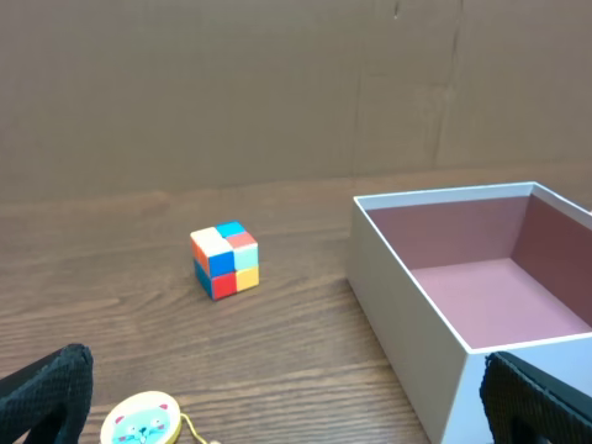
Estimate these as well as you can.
what in-plane offset gets the end effector aligned with the small drum rattle in the wrist cam view
Report lengths in inches. Answer: I'd say 3.7 inches left and 6.2 inches down.
Is the cube at pixel (x=223, y=244) left or right of the gripper, and by how much? Report lengths in inches. Answer: 2.4 inches left or so.
how far is the small drum rattle in front of gripper along the direction its pointing
Report lengths in inches. Answer: The small drum rattle is 4.1 inches ahead.
